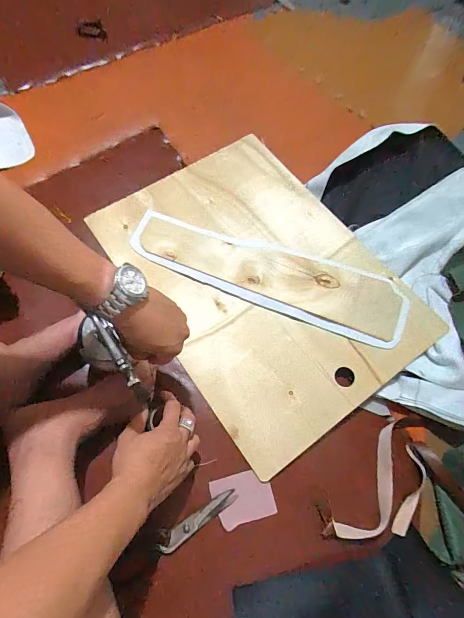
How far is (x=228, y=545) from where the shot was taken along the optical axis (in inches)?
19.14

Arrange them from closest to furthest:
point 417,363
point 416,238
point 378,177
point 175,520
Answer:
point 175,520 → point 417,363 → point 416,238 → point 378,177

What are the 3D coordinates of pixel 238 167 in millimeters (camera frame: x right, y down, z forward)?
(13, -304, 706)

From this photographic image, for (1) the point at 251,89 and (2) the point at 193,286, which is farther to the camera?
(1) the point at 251,89

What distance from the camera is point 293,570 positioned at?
1.598ft

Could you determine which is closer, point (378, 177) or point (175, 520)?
point (175, 520)

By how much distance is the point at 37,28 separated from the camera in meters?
0.84

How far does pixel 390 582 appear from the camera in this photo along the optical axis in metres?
0.48

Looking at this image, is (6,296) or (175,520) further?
(6,296)

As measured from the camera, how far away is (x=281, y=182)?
0.70 m

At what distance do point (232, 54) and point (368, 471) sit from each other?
92.8 cm

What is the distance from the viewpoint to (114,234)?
2.137 ft

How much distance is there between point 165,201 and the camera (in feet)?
2.24

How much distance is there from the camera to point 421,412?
0.55m

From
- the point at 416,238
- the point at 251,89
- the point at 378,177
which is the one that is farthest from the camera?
the point at 251,89

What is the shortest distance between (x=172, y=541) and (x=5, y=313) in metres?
0.46

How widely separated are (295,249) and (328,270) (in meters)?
0.08

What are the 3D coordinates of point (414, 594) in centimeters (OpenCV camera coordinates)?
(26.0, 40.8, 47.1)

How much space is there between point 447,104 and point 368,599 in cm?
118.1

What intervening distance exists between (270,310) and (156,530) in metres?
0.39

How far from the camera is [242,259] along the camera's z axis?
2.076 ft

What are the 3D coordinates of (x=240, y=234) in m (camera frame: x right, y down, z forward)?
(0.016, -0.149, 0.661)

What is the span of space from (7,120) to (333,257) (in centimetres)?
75.0
